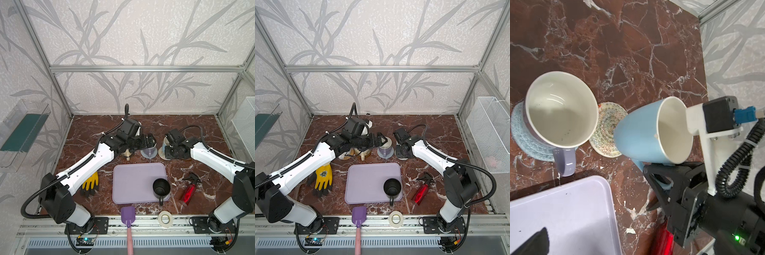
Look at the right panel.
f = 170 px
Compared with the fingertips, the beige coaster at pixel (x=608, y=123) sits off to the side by 0.042 m to the left.
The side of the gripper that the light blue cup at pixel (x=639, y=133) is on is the right.
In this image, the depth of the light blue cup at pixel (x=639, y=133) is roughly 0.226 m.
